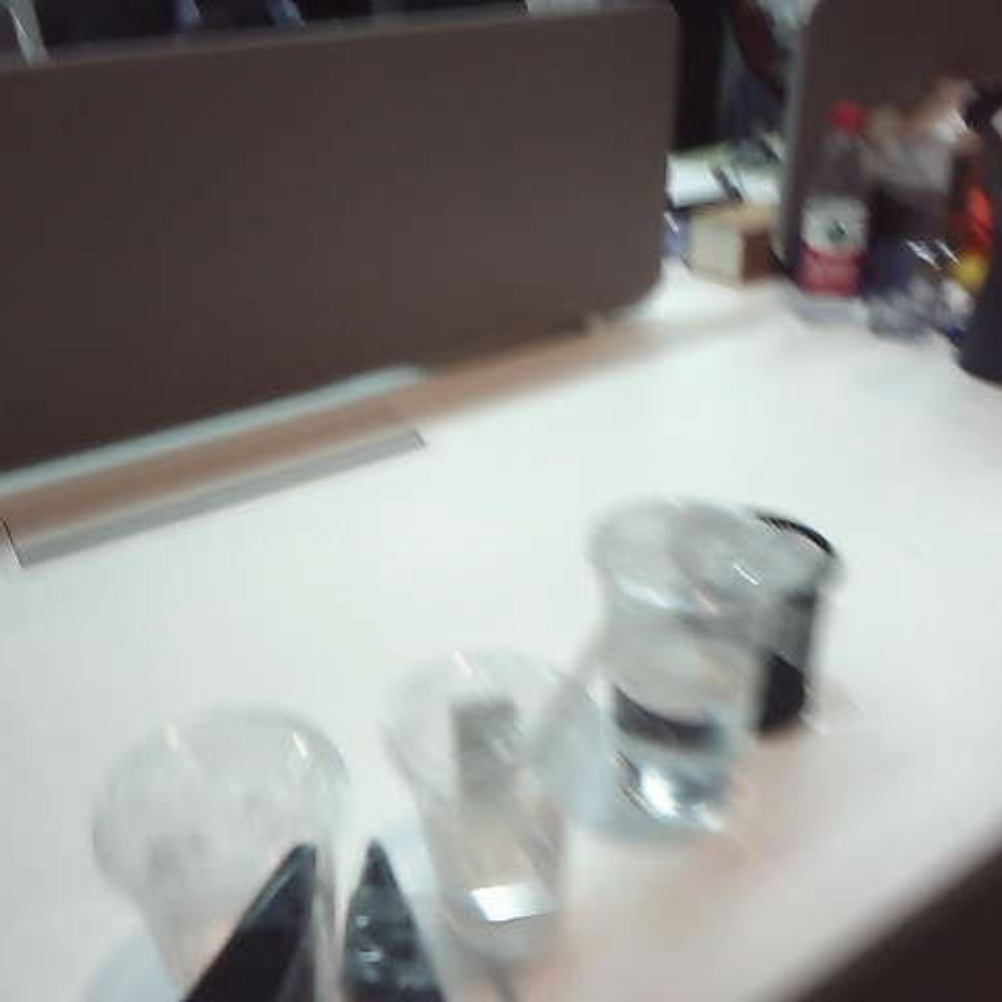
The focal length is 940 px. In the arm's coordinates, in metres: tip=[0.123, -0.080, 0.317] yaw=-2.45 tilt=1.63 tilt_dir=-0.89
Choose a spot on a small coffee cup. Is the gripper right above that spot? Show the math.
Small coffee cup: at (479, 836)
Where the gripper would land: below the picture
Error right in the picture ≈ 0.009 m
Error up in the picture ≈ 0.227 m
Picture right, in the arm's axes = (cos(yaw), sin(yaw)) = (cos(-2.45), sin(-2.45)) = (-0.770, -0.638)
Picture up, in the arm's axes = (-sin(yaw), cos(yaw)) = (0.638, -0.770)
Move = error right × picture right + error up × picture up = 0.009 × (-0.770, -0.638) + 0.227 × (0.638, -0.770) = (0.138, -0.181) m
Goal = tip + move = (0.123, -0.080) + (0.138, -0.181) = (0.261, -0.261) m
Distance to move = √(0.138² + (-0.181)²) = 0.228 m
Lined up (within 0.02 m)? 0.228 ≥ 0.02, so no
